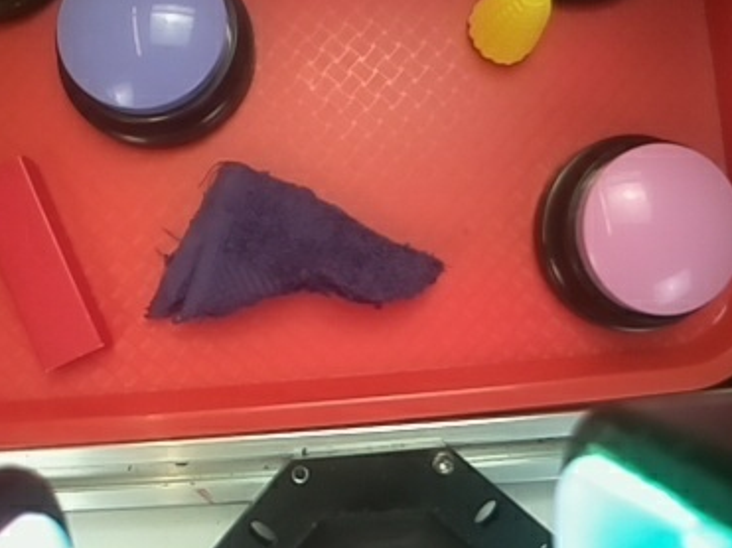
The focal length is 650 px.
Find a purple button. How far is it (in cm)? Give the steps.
Position in the image: (145, 12)
Endpoints: (58, 30), (229, 30)
Span in pixels = 229 - 58 = 171 px
Physical span: about 7.2 cm
Depth = focal length * physical span / span in pixels = 650 * 7.2 / 171 = 27.4 cm
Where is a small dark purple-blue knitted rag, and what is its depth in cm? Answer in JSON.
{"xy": [263, 239], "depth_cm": 28.0}
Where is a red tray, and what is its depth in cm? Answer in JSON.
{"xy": [371, 109], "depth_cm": 29.9}
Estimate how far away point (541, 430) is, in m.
0.287
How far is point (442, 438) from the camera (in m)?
0.287
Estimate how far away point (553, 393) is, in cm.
28.0
